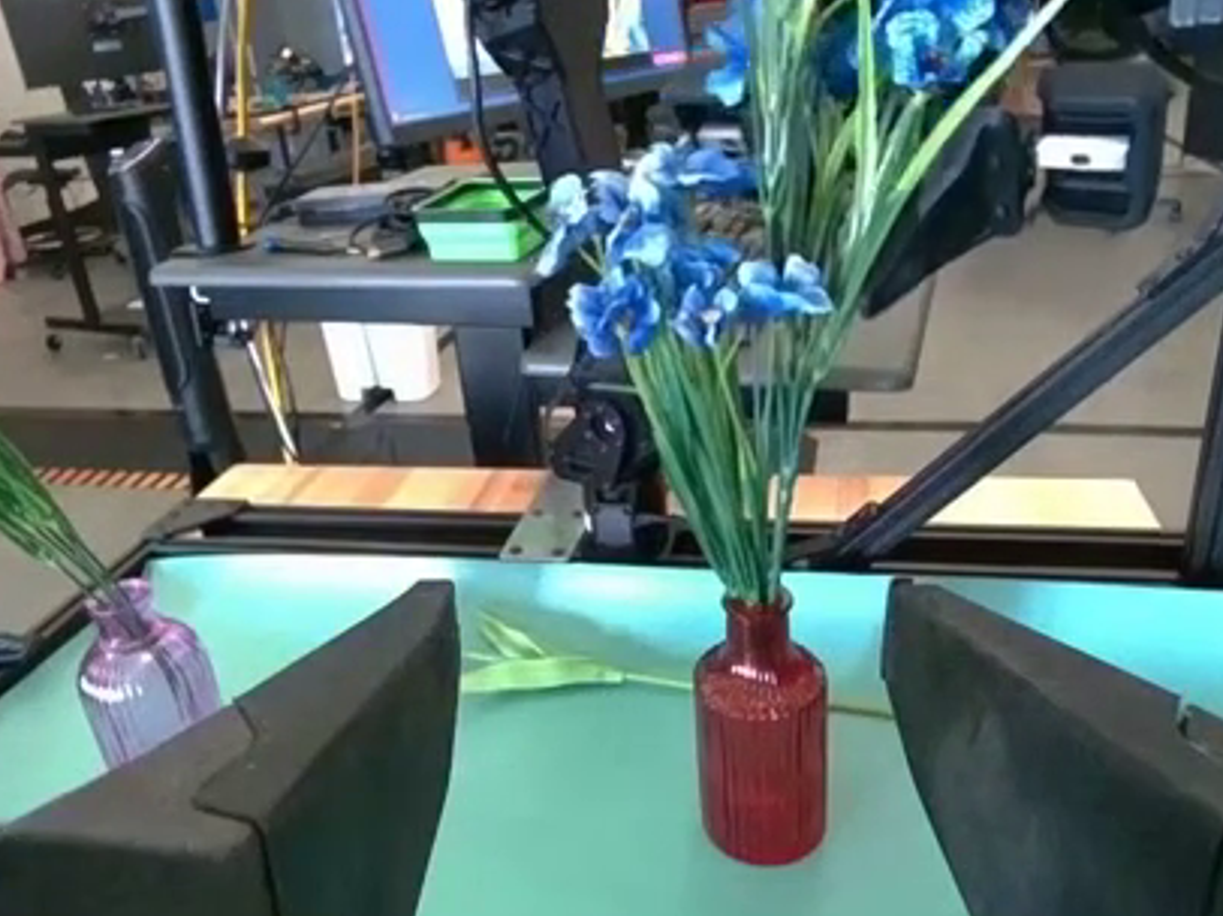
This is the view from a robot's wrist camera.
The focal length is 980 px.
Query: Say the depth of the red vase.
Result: about 418 mm
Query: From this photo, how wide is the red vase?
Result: about 56 mm
